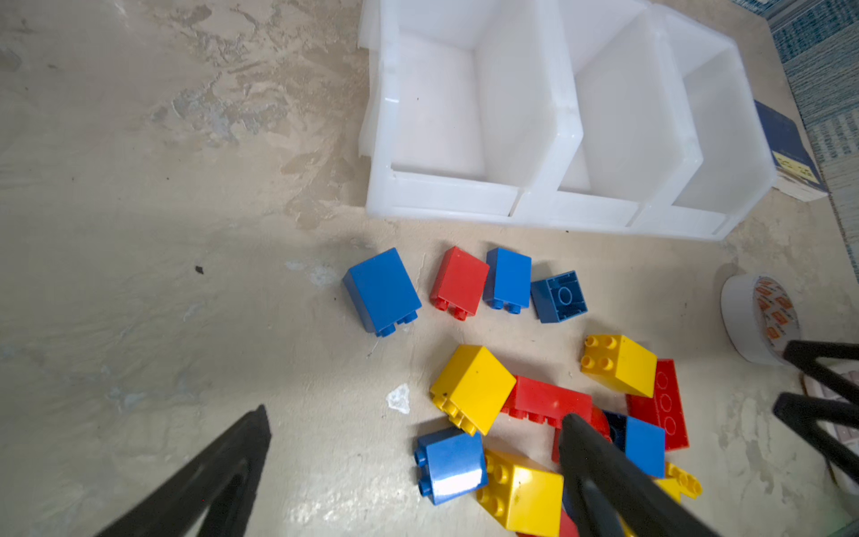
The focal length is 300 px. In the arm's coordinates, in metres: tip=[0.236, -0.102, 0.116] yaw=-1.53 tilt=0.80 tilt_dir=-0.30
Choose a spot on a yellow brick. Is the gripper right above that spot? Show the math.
Yellow brick: pixel (472, 388)
Going straight down, the gripper lands at: (357, 393)
Error right in the picture ≈ 0.065 m
Error up in the picture ≈ 0.003 m
Picture right, in the arm's axes = (cos(yaw), sin(yaw)) = (cos(-1.53), sin(-1.53)) = (0.041, -0.999)
Picture up, in the arm's axes = (-sin(yaw), cos(yaw)) = (0.999, 0.041)
Move = error right × picture right + error up × picture up = 0.065 × (0.041, -0.999) + 0.003 × (0.999, 0.041) = (0.006, -0.065) m
Goal = tip + move = (0.236, -0.102) + (0.006, -0.065) = (0.242, -0.167) m
Distance to move = √(0.006² + (-0.065)²) = 0.065 m
Lined up (within 0.02 m)? 0.065 ≥ 0.02, so no
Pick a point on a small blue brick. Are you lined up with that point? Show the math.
Small blue brick: pixel (556, 293)
Going straight down, the gripper lands at: (357, 393)
Error right in the picture ≈ 0.149 m
Error up in the picture ≈ 0.063 m
Picture right, in the arm's axes = (cos(yaw), sin(yaw)) = (cos(-1.53), sin(-1.53)) = (0.041, -0.999)
Picture up, in the arm's axes = (-sin(yaw), cos(yaw)) = (0.999, 0.041)
Move = error right × picture right + error up × picture up = 0.149 × (0.041, -0.999) + 0.063 × (0.999, 0.041) = (0.069, -0.146) m
Goal = tip + move = (0.236, -0.102) + (0.069, -0.146) = (0.305, -0.248) m
Distance to move = √(0.069² + (-0.146)²) = 0.161 m
Lined up (within 0.02 m)? 0.161 ≥ 0.02, so no
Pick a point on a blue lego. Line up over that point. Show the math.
Blue lego: pixel (380, 287)
Going straight down, the gripper lands at: (357, 393)
Error right in the picture ≈ 0.006 m
Error up in the picture ≈ 0.058 m
Picture right, in the arm's axes = (cos(yaw), sin(yaw)) = (cos(-1.53), sin(-1.53)) = (0.041, -0.999)
Picture up, in the arm's axes = (-sin(yaw), cos(yaw)) = (0.999, 0.041)
Move = error right × picture right + error up × picture up = 0.006 × (0.041, -0.999) + 0.058 × (0.999, 0.041) = (0.058, -0.004) m
Goal = tip + move = (0.236, -0.102) + (0.058, -0.004) = (0.294, -0.106) m
Distance to move = √(0.058² + (-0.004)²) = 0.058 m
Lined up before moving (within 0.02 m)? 0.058 ≥ 0.02, so no
